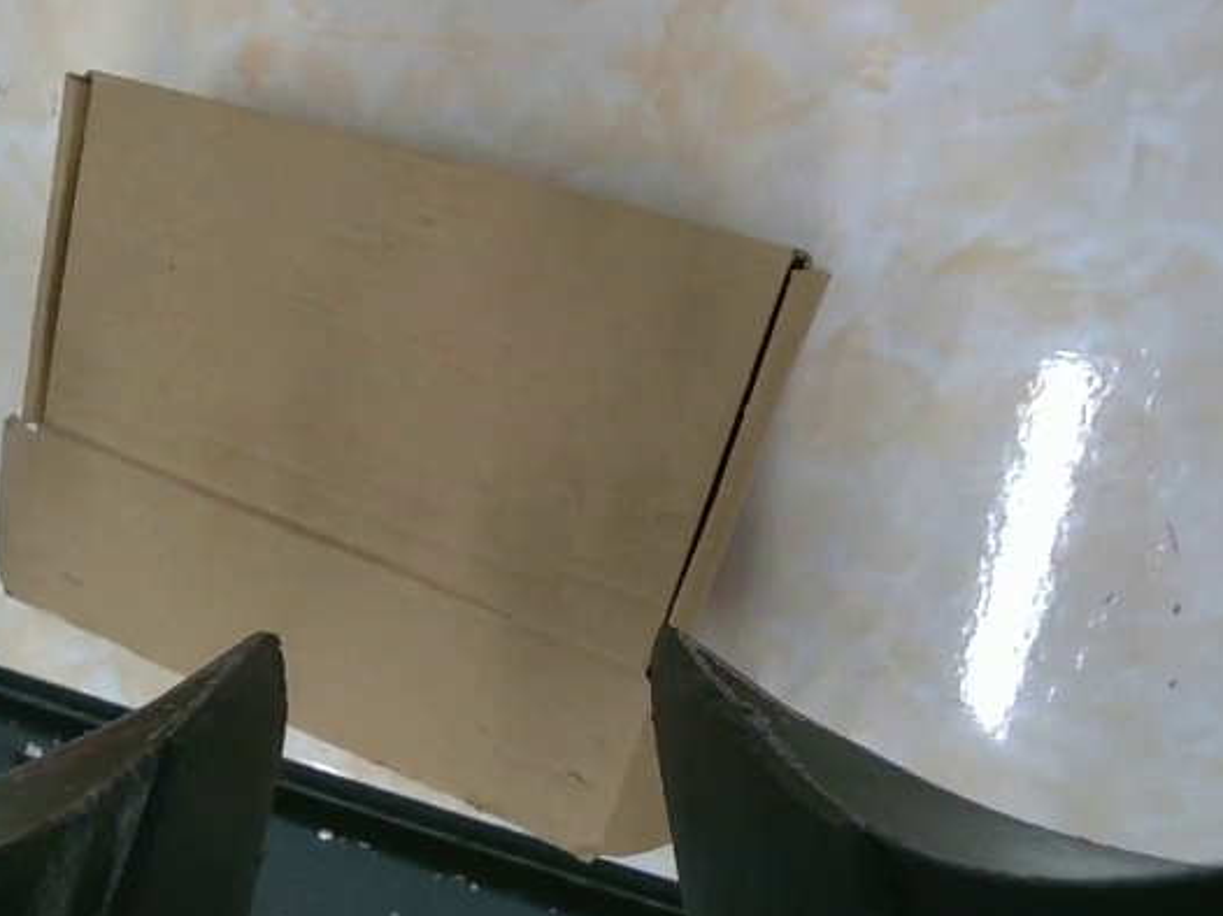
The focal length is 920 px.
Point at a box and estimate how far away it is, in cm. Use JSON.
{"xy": [408, 412], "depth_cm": 20.5}
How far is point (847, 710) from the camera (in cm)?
23.5
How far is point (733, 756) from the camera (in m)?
0.103
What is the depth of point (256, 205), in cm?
20.9
